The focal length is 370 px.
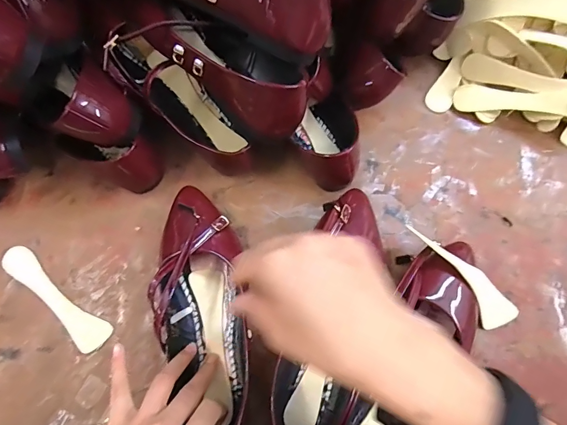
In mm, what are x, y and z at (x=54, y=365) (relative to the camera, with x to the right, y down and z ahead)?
(-228, 152, 375)

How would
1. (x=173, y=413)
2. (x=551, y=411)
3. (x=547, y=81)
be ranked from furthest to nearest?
(x=547, y=81) → (x=551, y=411) → (x=173, y=413)

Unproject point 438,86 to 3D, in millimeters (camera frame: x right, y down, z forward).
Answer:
(183, -148, 437)

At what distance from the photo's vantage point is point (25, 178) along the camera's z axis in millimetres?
435

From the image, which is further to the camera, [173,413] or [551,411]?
[551,411]

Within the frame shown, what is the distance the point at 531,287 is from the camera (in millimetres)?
374

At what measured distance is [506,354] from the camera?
0.36 metres

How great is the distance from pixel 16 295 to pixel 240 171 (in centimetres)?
26.9

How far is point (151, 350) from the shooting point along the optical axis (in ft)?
1.24

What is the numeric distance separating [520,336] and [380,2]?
0.35m

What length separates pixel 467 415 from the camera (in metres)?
0.18

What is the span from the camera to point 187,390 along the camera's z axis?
1.029ft

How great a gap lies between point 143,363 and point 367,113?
0.36 meters

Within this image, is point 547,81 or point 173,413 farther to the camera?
point 547,81

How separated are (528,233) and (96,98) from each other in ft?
1.46

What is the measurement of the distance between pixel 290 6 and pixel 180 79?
0.478ft

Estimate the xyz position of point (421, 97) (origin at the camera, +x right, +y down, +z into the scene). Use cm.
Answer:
(16.5, -13.7, 44.3)

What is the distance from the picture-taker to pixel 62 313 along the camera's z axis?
39.0 centimetres

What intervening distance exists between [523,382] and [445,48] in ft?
1.20

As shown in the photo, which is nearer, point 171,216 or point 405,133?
point 171,216

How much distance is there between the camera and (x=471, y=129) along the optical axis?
1.407ft

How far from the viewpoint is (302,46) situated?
1.133 ft

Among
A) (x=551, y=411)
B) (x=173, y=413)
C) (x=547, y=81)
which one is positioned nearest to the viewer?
(x=173, y=413)
